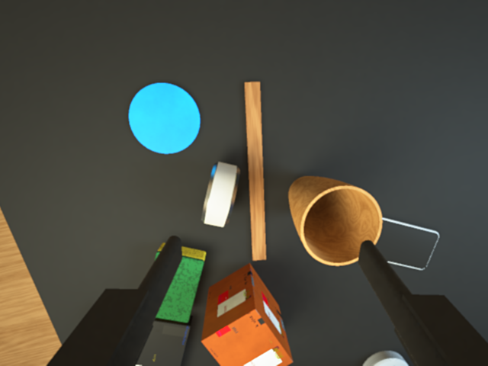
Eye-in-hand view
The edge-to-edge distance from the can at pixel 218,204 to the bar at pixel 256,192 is 0.8 in.
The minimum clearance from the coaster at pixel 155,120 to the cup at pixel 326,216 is 6.2 in.
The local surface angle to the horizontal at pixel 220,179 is 39 deg.
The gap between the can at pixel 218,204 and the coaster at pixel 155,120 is 1.9 in.
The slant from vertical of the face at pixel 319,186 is 3 deg.
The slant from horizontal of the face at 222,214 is 21 deg.
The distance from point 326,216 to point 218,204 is 6.5 in.
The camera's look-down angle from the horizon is 78 deg.
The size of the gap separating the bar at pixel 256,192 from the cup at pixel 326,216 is 1.5 in.
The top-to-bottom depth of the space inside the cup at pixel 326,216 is 5.5 in.
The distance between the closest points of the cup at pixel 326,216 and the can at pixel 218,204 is 2.8 in.
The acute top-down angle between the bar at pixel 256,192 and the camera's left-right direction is 87 deg.
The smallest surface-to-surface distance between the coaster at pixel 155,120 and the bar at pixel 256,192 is 2.6 in.
